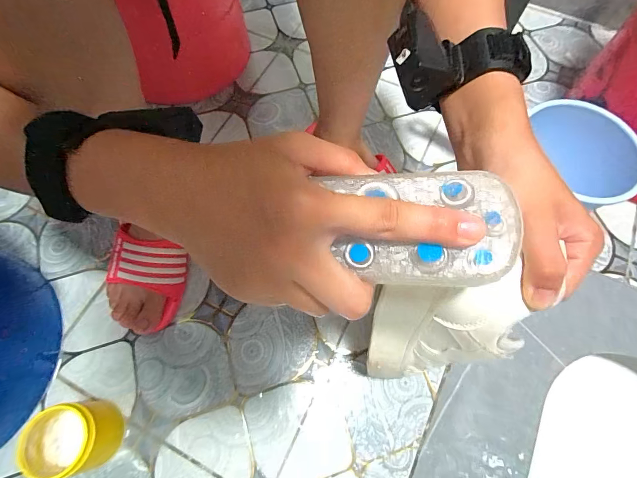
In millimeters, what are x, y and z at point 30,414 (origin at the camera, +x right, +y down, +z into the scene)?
(-326, 198, 376)

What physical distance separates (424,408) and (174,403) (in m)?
0.285

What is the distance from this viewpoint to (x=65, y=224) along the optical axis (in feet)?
1.573

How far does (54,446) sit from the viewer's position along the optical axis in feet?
1.134

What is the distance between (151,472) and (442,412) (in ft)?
1.063

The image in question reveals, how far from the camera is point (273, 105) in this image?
22.18 inches

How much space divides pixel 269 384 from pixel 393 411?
0.475ft

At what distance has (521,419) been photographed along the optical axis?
392 millimetres

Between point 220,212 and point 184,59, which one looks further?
point 184,59

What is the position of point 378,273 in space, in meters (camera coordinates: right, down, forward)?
(0.028, 0.016, 0.162)

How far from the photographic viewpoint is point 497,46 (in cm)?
23.5

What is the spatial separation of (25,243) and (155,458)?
334mm

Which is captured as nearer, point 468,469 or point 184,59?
point 468,469

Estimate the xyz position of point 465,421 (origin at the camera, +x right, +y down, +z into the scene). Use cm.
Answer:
(16.4, 20.5, 39.0)

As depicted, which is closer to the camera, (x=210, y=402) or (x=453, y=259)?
(x=453, y=259)

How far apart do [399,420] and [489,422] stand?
0.099m

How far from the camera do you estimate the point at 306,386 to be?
399 mm

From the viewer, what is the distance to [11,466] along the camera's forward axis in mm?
364

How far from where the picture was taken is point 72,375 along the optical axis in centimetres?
39.5

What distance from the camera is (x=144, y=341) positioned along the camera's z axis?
41.1 centimetres

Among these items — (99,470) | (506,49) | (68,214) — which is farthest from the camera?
(99,470)

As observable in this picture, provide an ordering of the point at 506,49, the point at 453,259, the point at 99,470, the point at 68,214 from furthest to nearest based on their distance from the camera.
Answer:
the point at 99,470
the point at 506,49
the point at 68,214
the point at 453,259

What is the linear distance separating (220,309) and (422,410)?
26.5 centimetres
